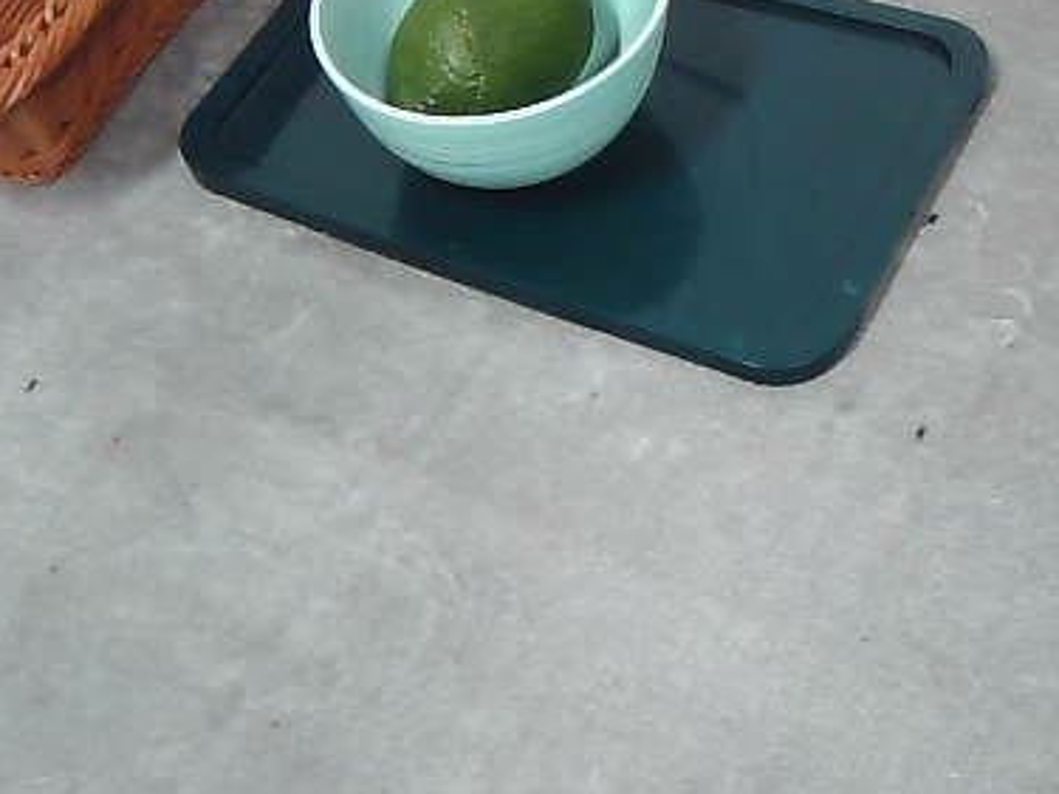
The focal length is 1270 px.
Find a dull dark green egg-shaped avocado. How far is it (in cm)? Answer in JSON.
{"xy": [495, 32], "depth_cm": 41.8}
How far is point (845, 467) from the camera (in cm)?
38.7
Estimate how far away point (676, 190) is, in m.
0.44
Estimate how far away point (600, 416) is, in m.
0.41
